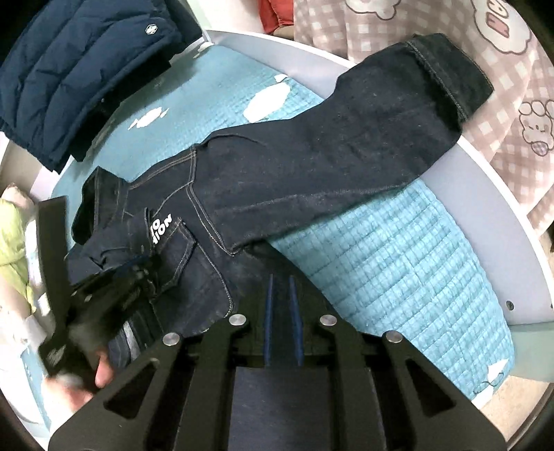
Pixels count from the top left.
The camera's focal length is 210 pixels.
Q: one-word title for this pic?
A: Jacket
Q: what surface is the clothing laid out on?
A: It's lying on a teal quilted cover with white patches, inside a pale raised edge.
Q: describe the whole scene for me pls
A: A dark denim jacket with metal buttons is spread out on a teal quilted surface, with one sleeve stretched toward the upper right. A black gripper reaches in from the lower left, and a navy quilted item sits in the top left corner. Pinkish checked fabric with cartoon animal faces hangs at the upper right.
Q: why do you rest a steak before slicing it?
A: Resting helps the meat hold on to its juices when you cut it.
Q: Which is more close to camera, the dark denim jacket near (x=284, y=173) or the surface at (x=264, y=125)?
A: dark denim jacket near (x=284, y=173)
